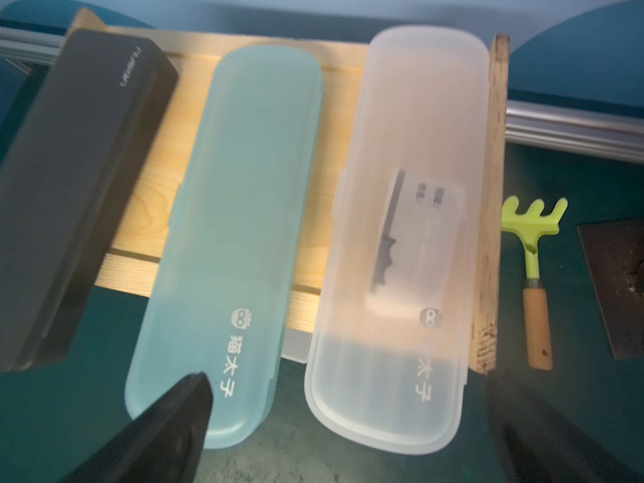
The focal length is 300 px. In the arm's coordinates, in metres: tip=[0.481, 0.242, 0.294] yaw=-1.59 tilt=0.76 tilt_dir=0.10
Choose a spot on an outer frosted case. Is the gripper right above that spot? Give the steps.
Outer frosted case: at (387, 367)
Going straight down, the gripper lands at: (353, 371)
Gap right in the picture ≈ 0.016 m
Gap up in the picture ≈ 0.002 m
Picture right, in the arm's axes = (cos(yaw), sin(yaw)) = (cos(-1.59), sin(-1.59)) = (-0.019, -1.000)
Picture up, in the arm's axes = (-sin(yaw), cos(yaw)) = (1.000, -0.019)
Move = gap right · picture right + gap up · picture up = 0.016 · (-0.019, -1.000) + 0.002 · (1.000, -0.019) = (0.002, -0.016) m
Goal = tip + move = (0.481, 0.242) + (0.002, -0.016) = (0.483, 0.226) m
Length of the move = √(0.002² + (-0.016)²) = 0.016 m
Lined up (within 0.02 m)? 0.016 < 0.02, so yes
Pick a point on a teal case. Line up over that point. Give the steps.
Teal case: at (214, 323)
Going straight down, the gripper lands at: (353, 371)
Gap right in the picture ≈ -0.075 m
Gap up in the picture ≈ 0.021 m
Picture right, in the arm's axes = (cos(yaw), sin(yaw)) = (cos(-1.59), sin(-1.59)) = (-0.019, -1.000)
Picture up, in the arm's axes = (-sin(yaw), cos(yaw)) = (1.000, -0.019)
Move = gap right · picture right + gap up · picture up = -0.075 · (-0.019, -1.000) + 0.021 · (1.000, -0.019) = (0.022, 0.075) m
Goal = tip + move = (0.481, 0.242) + (0.022, 0.075) = (0.503, 0.317) m
Length of the move = √(0.022² + 0.075²) = 0.078 m
Lined up to begin with (within 0.02 m)? 0.078 ≥ 0.02, so no
